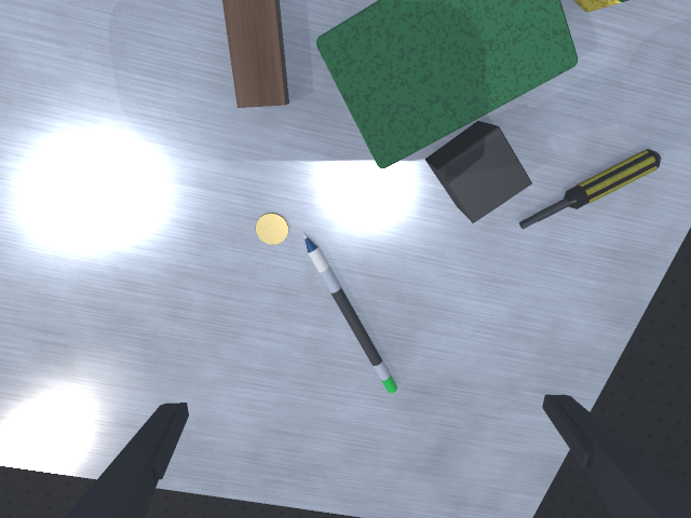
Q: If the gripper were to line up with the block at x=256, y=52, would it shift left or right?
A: The block at x=256, y=52? left.
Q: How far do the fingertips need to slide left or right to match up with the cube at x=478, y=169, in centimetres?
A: 7.0 centimetres to the right, approximately.
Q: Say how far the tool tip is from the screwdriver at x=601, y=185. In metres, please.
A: I estimate 0.220 metres.
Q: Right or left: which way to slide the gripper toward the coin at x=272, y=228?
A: Left.
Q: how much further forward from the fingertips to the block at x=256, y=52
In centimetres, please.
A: Approximately 15.3 centimetres.
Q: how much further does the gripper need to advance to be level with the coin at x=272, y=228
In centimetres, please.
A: Estimated 17.4 centimetres.
